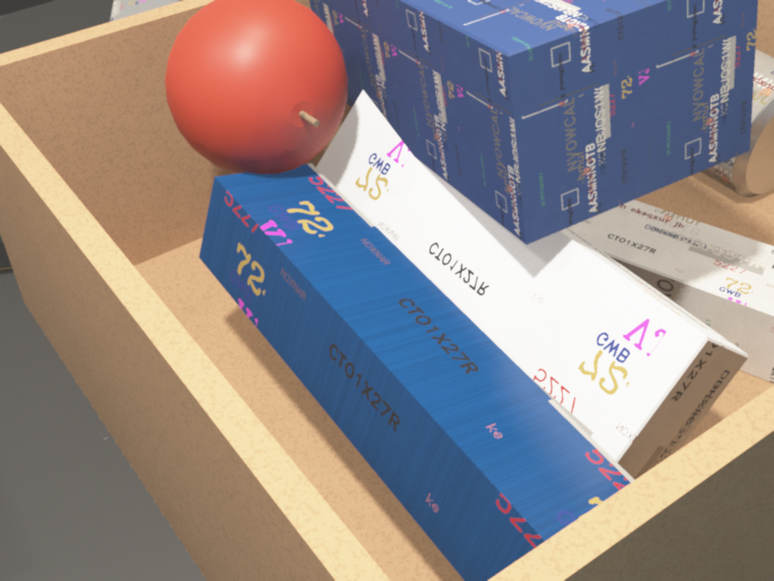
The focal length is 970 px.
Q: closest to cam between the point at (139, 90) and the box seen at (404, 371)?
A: the box seen at (404, 371)
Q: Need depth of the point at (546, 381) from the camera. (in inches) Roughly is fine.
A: 13 inches
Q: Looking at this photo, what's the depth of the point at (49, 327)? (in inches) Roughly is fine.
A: 16 inches
